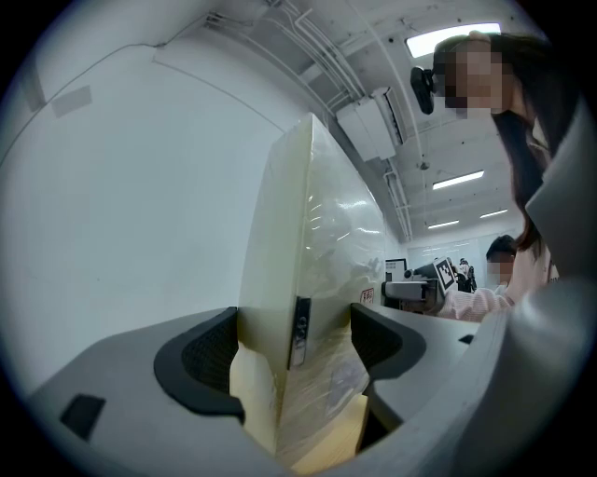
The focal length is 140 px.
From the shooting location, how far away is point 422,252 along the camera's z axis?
190.85 inches

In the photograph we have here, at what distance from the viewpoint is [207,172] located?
0.511 m

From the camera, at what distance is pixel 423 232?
4753 millimetres

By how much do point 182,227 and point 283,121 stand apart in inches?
42.38

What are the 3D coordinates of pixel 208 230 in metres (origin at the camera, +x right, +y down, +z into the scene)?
(-0.351, -0.030, 0.496)

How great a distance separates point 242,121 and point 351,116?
136.8cm

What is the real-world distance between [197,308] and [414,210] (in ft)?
19.531

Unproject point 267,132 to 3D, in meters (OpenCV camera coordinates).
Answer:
(-0.207, -0.702, 0.795)

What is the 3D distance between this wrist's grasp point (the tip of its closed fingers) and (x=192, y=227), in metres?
0.537

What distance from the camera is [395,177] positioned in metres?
2.149

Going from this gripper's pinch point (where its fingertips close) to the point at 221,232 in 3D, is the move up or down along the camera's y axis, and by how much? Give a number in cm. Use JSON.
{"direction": "up", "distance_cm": 7.7}

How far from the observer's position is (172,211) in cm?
40.2

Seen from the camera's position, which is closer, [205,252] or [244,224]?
[205,252]

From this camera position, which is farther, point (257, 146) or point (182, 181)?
point (257, 146)

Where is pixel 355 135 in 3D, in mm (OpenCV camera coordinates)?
(755, -1354, 1536)

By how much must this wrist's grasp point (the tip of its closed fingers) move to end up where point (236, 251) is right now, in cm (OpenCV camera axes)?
(-27.1, 0.2, 45.8)

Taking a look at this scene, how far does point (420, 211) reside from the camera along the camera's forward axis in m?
3.951

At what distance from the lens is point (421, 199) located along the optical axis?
11.465 feet

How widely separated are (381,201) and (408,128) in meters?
1.784

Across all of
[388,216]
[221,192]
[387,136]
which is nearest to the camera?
[221,192]

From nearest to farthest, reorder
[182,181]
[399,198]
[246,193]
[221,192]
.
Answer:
[182,181]
[221,192]
[246,193]
[399,198]

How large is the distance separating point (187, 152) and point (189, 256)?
436mm

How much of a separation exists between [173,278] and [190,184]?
357mm

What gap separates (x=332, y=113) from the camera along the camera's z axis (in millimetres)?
1434

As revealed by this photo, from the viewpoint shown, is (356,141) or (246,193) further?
(356,141)

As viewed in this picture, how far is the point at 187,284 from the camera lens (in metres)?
0.409

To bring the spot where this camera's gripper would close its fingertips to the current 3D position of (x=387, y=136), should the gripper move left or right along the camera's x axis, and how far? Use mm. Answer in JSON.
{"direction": "right", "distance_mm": 1184}
